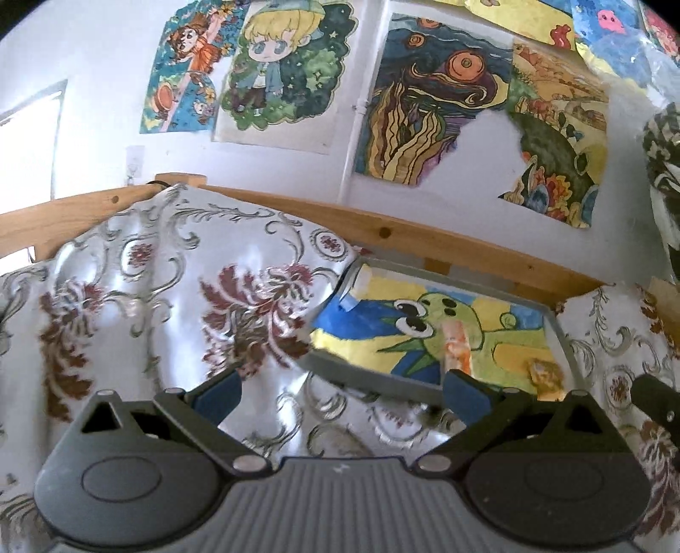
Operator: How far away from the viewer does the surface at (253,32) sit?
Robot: 47.9 cm
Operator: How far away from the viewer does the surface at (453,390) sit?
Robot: 12.0 cm
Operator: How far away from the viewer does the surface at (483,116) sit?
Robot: 49.1 cm
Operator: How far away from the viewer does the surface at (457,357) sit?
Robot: 34.1 cm
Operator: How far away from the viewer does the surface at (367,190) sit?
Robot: 57.7 cm
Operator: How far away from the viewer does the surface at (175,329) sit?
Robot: 28.2 cm
